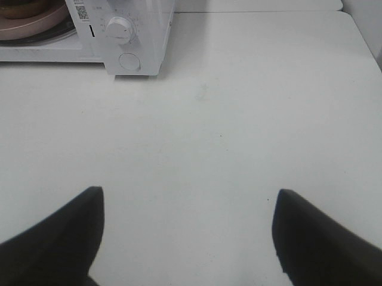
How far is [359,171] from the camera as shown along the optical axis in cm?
38.7

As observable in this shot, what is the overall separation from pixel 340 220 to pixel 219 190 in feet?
0.470

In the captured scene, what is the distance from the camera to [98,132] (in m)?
0.460

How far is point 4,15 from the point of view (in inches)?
23.24

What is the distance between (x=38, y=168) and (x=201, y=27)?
41.6cm

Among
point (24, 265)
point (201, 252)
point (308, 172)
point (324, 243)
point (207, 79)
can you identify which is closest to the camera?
point (24, 265)

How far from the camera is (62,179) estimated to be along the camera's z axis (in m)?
0.408

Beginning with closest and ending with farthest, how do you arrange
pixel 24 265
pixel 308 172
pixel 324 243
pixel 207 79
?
1. pixel 24 265
2. pixel 324 243
3. pixel 308 172
4. pixel 207 79

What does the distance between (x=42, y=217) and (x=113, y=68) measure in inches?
10.25

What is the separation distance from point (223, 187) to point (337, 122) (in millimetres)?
203

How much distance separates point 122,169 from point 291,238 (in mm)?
332

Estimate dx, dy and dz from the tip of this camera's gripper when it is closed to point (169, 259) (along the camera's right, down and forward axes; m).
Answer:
(-0.024, 0.110, 0.210)

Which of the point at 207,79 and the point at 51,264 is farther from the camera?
the point at 207,79

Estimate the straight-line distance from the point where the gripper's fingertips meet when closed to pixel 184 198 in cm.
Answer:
26.2

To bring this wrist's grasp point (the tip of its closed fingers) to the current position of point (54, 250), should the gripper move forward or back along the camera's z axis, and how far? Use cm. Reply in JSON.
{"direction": "back", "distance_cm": 4.6}

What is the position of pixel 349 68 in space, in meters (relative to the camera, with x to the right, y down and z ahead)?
(0.273, -0.110, 0.520)

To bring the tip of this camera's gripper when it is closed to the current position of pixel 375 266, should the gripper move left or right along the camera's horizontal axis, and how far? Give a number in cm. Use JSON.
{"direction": "right", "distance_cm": 4.4}

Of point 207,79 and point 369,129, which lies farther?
point 207,79

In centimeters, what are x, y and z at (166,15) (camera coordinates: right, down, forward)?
(-4.6, -22.2, 56.9)

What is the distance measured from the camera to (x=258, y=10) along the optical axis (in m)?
0.666

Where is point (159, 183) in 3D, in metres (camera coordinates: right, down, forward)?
(-0.042, 0.068, 0.393)

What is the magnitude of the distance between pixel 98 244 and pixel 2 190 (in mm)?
364

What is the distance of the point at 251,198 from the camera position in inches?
14.63

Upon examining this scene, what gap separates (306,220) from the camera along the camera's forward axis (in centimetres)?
9.6

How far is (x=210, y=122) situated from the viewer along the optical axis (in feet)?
1.499

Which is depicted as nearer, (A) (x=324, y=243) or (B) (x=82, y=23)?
(A) (x=324, y=243)

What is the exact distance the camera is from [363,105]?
461 mm
